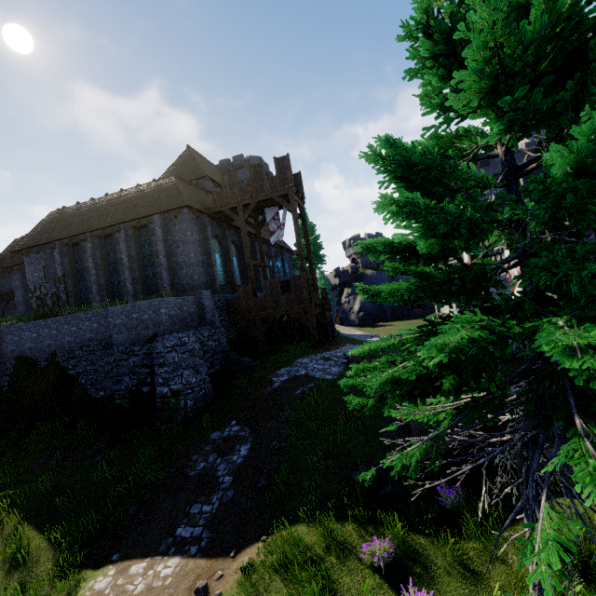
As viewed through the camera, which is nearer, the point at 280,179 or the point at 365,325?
the point at 280,179

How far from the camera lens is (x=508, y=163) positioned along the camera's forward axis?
4152mm

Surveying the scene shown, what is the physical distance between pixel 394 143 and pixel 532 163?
210 cm

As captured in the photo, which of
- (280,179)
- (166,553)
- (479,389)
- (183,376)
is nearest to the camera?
(479,389)

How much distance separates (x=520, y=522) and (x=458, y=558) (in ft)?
5.06

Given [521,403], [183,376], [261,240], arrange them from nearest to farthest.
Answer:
[521,403]
[183,376]
[261,240]

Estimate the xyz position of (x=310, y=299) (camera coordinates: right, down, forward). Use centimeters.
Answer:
(85, 9, 2019)

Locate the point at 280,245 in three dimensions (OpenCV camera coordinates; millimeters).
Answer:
(-2233, -6820, 38625)

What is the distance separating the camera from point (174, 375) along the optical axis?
14266 millimetres

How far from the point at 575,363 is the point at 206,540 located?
965cm

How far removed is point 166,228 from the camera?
20344 millimetres

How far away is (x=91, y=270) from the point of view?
2150 centimetres

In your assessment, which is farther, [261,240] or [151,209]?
[261,240]

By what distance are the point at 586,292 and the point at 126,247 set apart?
23.5 meters

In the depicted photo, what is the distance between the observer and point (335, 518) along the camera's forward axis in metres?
7.33

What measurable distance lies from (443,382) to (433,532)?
4.89m

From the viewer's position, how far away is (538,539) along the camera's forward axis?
2.45 metres

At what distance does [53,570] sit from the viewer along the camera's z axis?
8125 mm

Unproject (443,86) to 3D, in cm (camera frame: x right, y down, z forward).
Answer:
(199, -290, 408)

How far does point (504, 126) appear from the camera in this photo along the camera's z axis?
3.51m

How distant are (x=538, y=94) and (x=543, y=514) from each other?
3948mm

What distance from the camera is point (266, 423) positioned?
11789mm

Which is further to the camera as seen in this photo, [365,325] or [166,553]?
[365,325]
